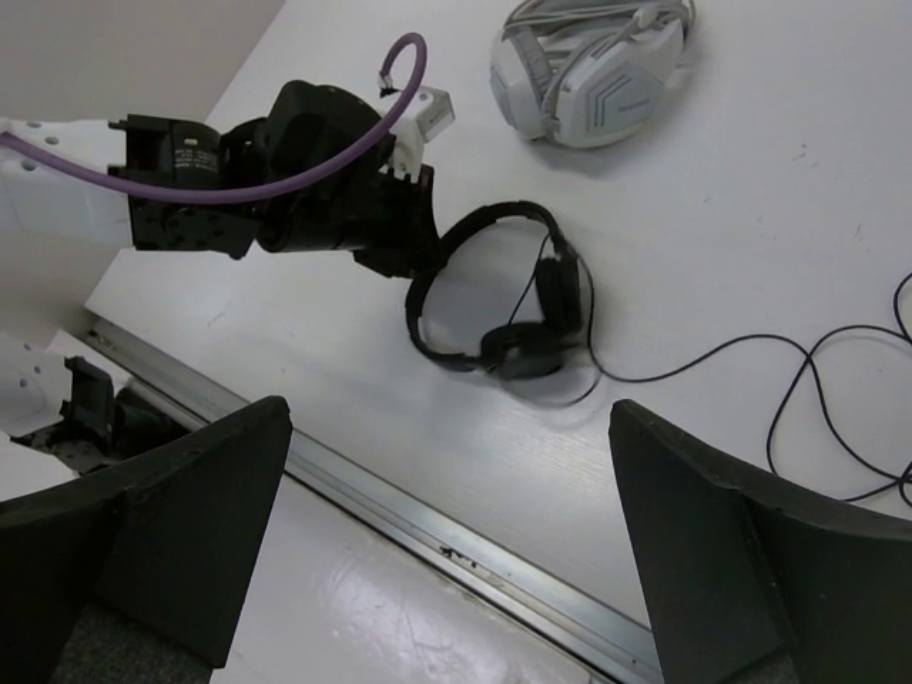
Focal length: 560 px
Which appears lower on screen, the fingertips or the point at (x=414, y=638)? The point at (x=414, y=638).
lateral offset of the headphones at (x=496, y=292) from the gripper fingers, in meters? Right: 0.030 meters.
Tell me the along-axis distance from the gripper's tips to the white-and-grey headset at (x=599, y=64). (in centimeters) 39.8 centimeters.
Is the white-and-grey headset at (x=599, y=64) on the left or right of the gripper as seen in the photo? Right.
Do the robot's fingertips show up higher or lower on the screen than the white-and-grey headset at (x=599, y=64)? Lower.
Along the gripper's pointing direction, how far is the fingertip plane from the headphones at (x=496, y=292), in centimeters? 29.6 centimeters.
